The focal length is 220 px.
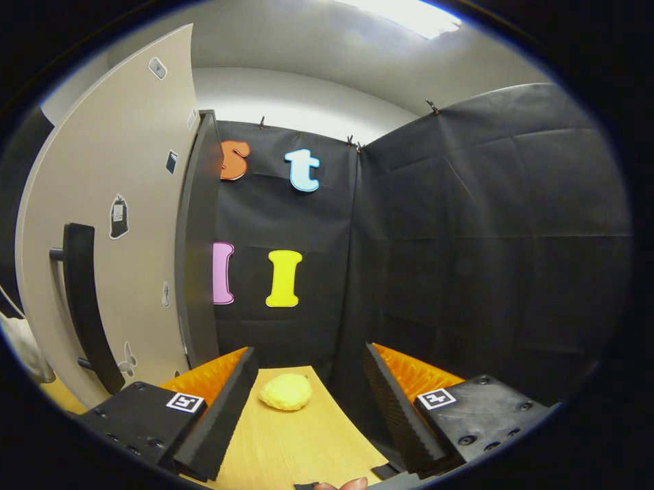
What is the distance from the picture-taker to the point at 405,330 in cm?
69.9

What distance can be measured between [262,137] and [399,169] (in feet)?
2.25

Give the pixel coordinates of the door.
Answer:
[110, 224]

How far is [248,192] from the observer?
3.011 feet

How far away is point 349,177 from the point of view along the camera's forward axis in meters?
1.16

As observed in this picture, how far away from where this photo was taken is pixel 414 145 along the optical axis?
0.80 metres

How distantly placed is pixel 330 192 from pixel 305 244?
33.8 centimetres

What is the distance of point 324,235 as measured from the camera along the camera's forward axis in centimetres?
106.5

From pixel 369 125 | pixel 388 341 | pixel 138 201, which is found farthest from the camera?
pixel 369 125

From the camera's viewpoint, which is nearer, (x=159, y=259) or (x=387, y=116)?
(x=159, y=259)

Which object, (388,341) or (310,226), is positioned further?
(310,226)

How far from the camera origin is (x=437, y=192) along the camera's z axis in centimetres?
68.8

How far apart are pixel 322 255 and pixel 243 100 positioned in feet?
3.92

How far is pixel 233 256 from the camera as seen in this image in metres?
0.89

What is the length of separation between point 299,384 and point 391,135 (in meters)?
1.25

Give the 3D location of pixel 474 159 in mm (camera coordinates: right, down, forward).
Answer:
(489, -316, 546)

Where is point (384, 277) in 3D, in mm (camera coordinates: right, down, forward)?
(235, 147, 859)

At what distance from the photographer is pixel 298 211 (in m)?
1.02
